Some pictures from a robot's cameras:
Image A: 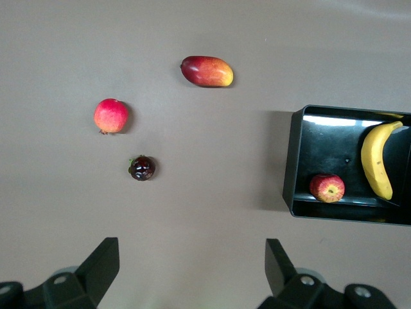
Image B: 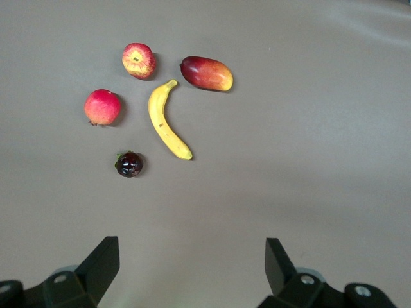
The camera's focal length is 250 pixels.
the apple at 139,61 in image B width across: 70 millimeters.
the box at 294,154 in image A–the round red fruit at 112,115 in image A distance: 418 millimeters.
